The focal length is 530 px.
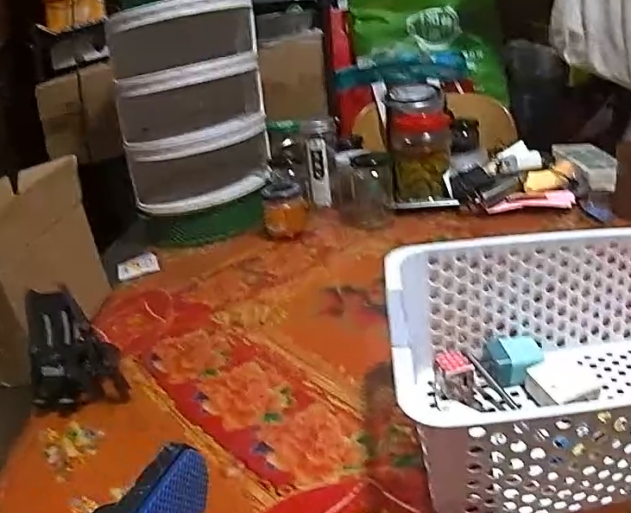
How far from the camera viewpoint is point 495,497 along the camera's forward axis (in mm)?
285

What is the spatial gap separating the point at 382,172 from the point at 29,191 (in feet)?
1.638

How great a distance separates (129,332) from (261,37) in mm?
799

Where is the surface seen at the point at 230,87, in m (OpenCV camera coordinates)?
(-0.141, -0.261, 0.800)

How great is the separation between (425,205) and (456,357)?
449 millimetres

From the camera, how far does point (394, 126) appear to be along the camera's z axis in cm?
84.1

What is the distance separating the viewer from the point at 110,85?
1.221 metres

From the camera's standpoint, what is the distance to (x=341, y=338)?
0.571 meters

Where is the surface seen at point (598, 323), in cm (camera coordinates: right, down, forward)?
(26.7, 6.2, 45.1)

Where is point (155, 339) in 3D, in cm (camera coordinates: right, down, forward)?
(-19.7, 9.7, 62.5)

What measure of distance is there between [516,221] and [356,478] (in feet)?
1.715

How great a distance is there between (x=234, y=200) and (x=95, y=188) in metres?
0.658

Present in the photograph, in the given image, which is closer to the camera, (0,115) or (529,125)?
(0,115)

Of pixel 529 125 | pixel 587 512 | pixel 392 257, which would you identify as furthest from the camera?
pixel 529 125

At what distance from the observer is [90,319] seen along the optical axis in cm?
68.7

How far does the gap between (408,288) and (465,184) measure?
0.436 metres

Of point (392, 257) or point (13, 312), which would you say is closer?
point (392, 257)

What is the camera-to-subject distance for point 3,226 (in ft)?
1.670

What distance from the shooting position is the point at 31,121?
1270 mm

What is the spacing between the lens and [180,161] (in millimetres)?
815

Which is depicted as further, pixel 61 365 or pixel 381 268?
pixel 381 268

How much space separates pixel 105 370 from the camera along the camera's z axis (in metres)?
0.526

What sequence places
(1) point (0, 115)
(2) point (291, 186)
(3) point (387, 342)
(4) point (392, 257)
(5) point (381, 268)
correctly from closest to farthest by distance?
1. (4) point (392, 257)
2. (3) point (387, 342)
3. (5) point (381, 268)
4. (2) point (291, 186)
5. (1) point (0, 115)
